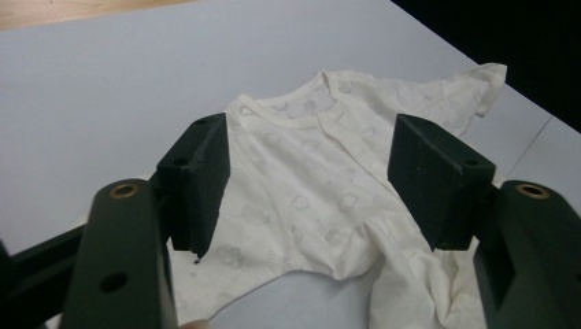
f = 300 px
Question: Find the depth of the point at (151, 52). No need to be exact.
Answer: 29 cm

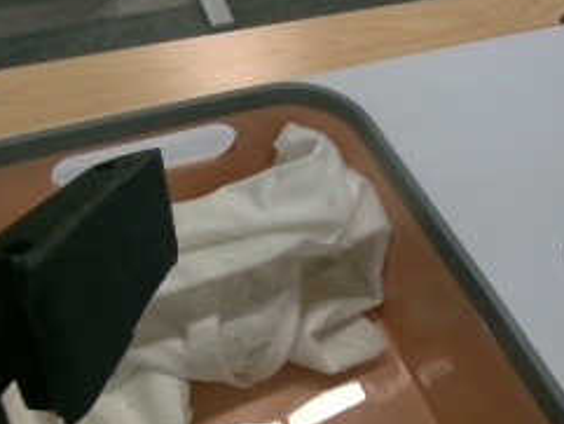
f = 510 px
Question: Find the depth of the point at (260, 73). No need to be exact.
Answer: 42 cm

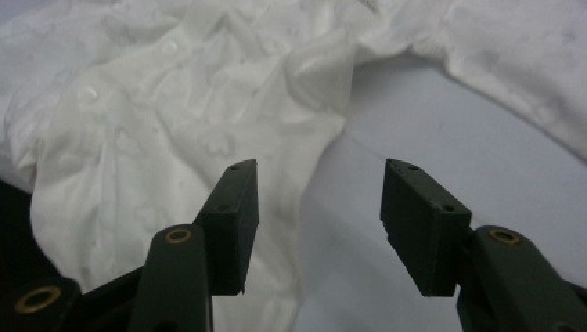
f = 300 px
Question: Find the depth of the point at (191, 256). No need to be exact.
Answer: 6 cm

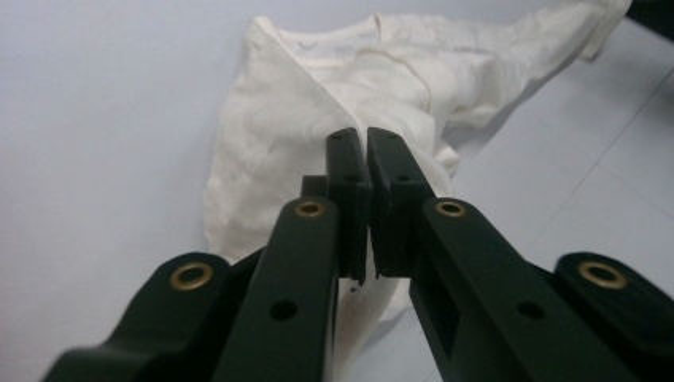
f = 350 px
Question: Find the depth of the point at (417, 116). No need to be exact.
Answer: 17 cm

